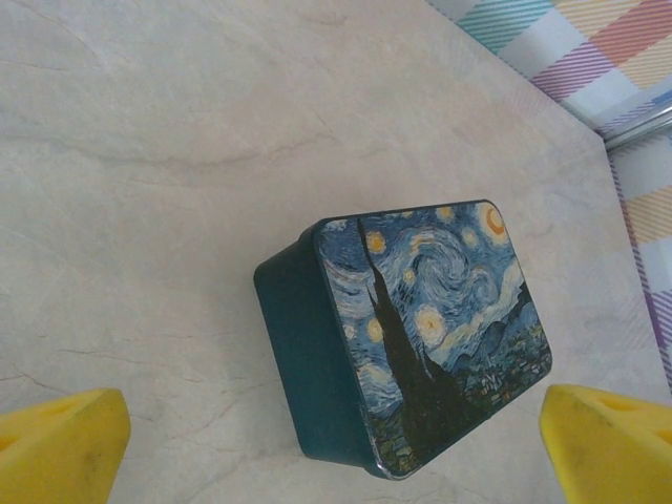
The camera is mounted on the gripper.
Would you say the point at (595, 22) or the point at (156, 224) is farther from the camera?
[A] the point at (156, 224)
[B] the point at (595, 22)
[B] the point at (595, 22)
Let me know the depth of the point at (327, 21).
[A] 0.678 m
[B] 0.379 m
[C] 1.213 m
[D] 0.212 m
[B] 0.379 m
From where this photo was taken, how far away is the point at (447, 248)?
[A] 0.493 m
[B] 0.255 m
[C] 0.132 m
[B] 0.255 m
